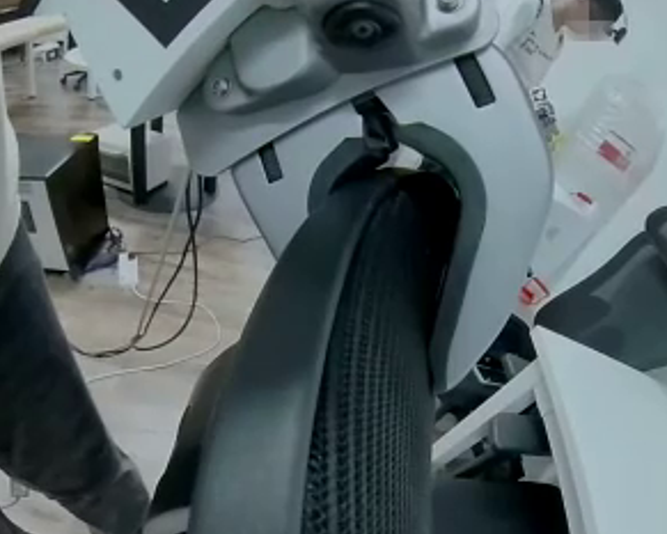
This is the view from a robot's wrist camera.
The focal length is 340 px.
point <232, 257> depth (from camera) - 1.948 metres
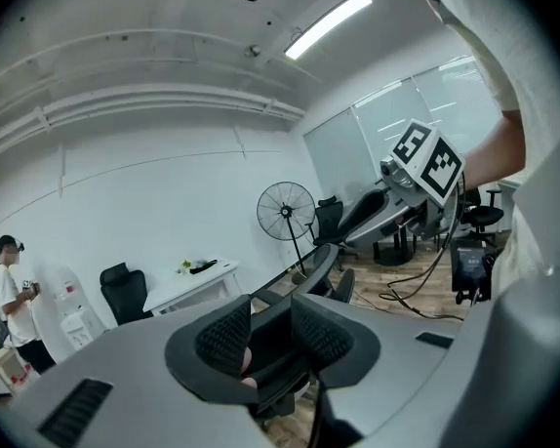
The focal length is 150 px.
point <153, 302> depth (from camera) - 0.958 metres
